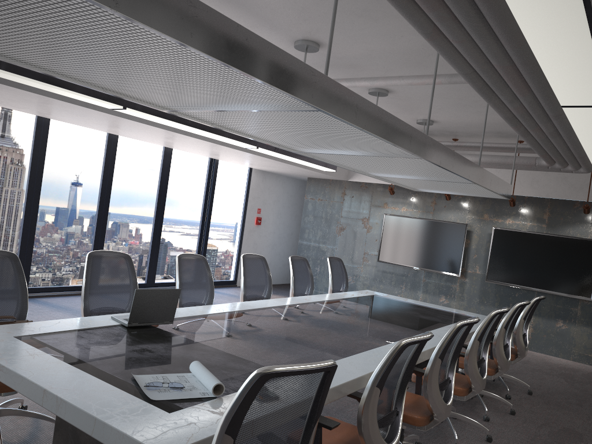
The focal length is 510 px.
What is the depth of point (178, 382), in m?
2.56
